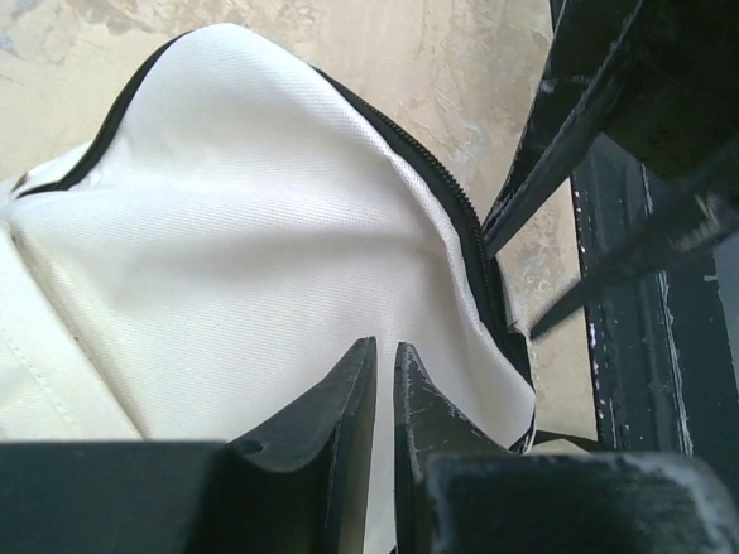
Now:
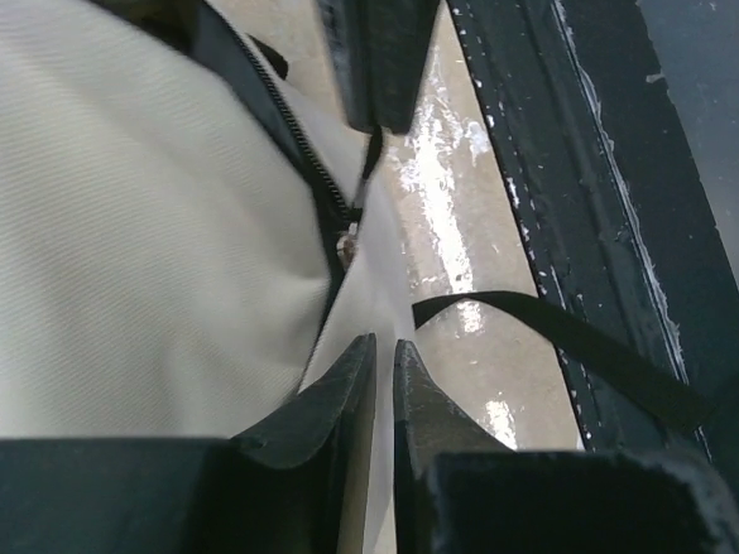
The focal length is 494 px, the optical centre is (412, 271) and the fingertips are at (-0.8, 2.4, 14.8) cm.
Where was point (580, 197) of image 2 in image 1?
[640, 352]
